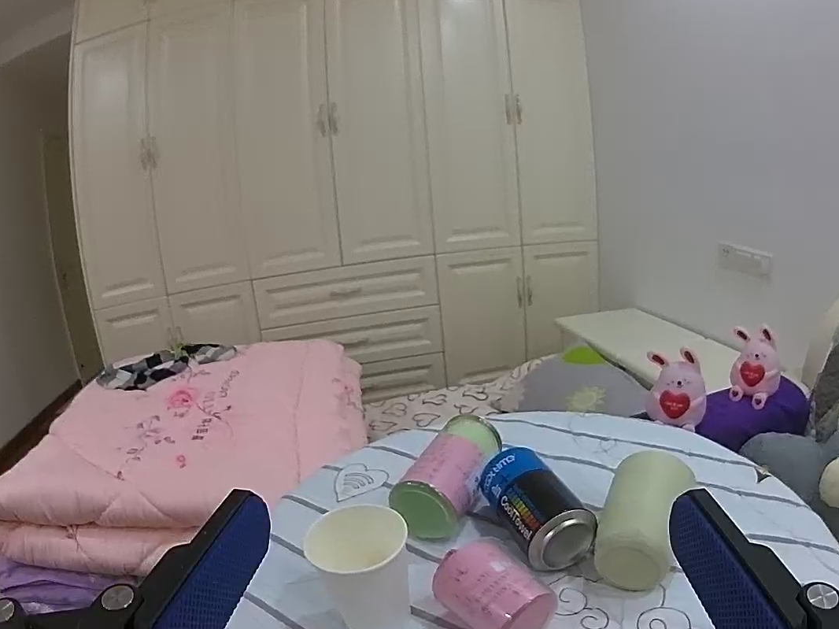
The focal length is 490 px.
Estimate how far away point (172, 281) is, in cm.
176.5
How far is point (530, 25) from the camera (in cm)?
182.0
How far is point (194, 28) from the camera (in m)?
1.455
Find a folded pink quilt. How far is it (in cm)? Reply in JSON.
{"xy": [179, 450], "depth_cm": 88.2}
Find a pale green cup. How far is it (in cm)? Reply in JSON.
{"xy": [637, 521], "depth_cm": 33.1}
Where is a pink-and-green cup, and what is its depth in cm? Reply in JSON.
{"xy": [446, 475], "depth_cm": 41.5}
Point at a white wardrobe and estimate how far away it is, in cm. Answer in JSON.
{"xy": [336, 151], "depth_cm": 180.7}
